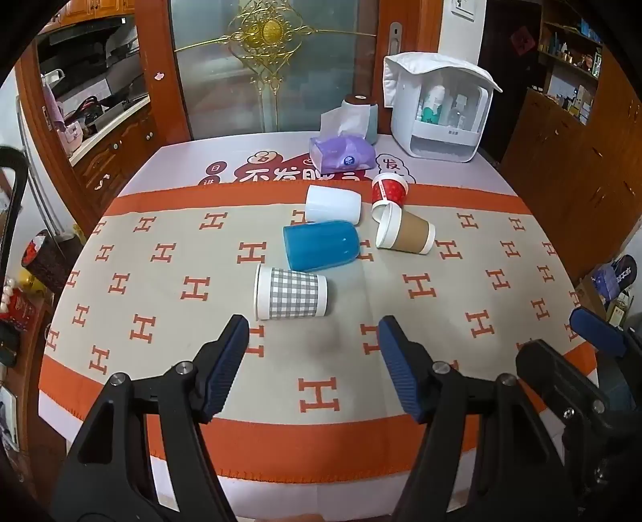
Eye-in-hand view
How far from the camera would you say pixel (494, 247) is, in inches?
=> Pixel (494, 247) sits about 16.8 inches away.
Please verify whether the lens is less than 40 inches from pixel (333, 274). Write 1 for yes and 0 for no.
=> 1
I need to know which of pixel (339, 100) and pixel (291, 374) is farther from the camera.
=> That's pixel (339, 100).
